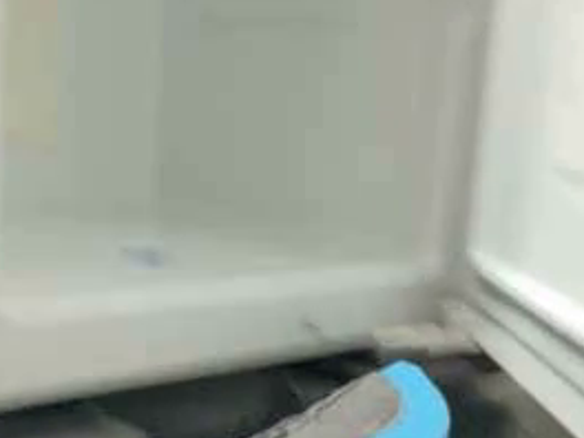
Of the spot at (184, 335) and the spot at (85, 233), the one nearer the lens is the spot at (184, 335).
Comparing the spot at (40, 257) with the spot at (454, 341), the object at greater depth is the spot at (454, 341).
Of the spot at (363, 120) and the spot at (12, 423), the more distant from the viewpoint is the spot at (363, 120).
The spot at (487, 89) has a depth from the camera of 50.0 cm.
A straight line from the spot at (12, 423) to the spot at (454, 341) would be 26.2 cm long.
